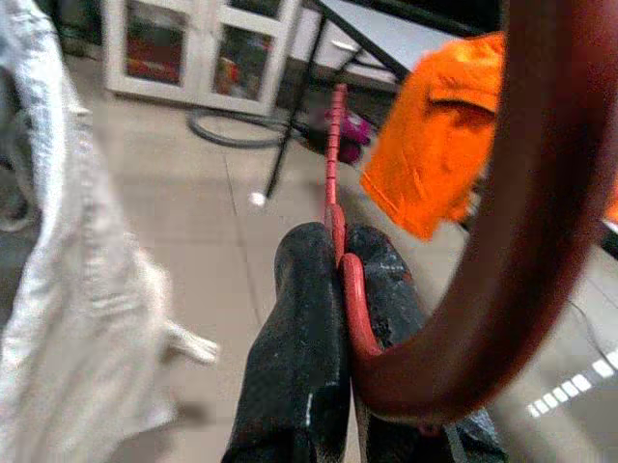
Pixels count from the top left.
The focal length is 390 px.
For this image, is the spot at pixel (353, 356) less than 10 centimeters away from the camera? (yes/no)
yes
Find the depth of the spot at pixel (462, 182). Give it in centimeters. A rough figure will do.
60 centimeters
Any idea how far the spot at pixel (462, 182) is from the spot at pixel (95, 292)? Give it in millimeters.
515 millimeters
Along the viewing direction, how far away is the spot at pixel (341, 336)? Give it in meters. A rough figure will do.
0.06 meters
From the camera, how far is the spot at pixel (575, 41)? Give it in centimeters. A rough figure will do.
5 centimeters
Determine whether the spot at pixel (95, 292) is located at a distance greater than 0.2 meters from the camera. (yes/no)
yes
